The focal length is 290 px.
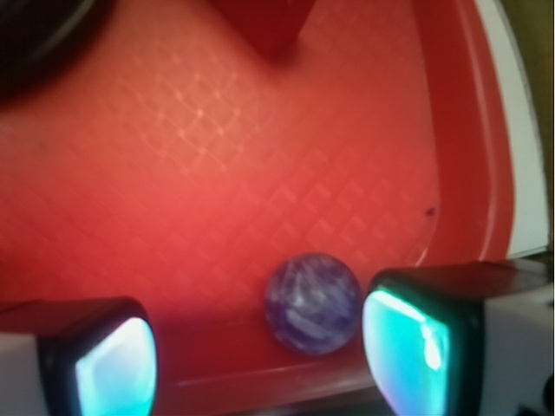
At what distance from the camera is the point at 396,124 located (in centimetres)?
10.0

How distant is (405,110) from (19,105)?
4.98 inches

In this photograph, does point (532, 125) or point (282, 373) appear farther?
point (532, 125)

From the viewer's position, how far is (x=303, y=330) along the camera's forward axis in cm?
6.8

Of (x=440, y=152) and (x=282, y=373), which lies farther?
(x=440, y=152)

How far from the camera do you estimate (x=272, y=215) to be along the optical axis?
0.09 metres

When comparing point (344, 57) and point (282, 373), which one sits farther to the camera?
point (344, 57)

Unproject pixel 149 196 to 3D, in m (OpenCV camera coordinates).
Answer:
(-0.034, -0.005, 0.085)

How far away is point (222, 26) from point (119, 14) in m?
0.03

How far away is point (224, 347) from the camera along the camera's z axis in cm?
8.1

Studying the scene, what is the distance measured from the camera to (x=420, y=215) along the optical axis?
10.0 cm

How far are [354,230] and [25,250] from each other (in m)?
0.10

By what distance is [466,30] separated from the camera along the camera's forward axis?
8.8 cm

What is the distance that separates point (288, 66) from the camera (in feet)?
0.31

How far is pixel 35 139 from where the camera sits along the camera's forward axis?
0.08m

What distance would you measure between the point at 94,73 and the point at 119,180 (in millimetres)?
34

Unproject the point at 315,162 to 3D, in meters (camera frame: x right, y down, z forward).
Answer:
(0.017, -0.016, 0.094)

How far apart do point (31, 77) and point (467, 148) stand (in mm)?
141

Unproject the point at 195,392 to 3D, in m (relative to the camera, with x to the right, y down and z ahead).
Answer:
(-0.018, 0.047, 0.072)

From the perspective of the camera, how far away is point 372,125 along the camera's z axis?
98 mm

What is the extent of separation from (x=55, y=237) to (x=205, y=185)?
46mm
